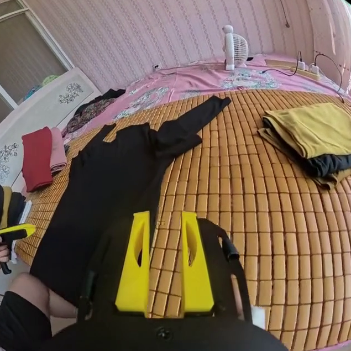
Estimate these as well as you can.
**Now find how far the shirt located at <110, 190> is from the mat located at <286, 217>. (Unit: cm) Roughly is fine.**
40 centimeters

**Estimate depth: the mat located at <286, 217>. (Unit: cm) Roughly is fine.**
21 centimeters

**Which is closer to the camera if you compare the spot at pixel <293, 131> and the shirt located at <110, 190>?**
the spot at pixel <293, 131>

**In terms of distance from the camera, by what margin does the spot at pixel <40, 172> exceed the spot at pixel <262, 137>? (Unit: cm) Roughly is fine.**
21 centimeters

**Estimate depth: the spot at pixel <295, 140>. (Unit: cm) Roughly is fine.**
28 centimeters

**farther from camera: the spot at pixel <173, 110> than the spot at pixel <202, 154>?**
yep

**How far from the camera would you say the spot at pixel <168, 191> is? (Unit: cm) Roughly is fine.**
32 centimeters

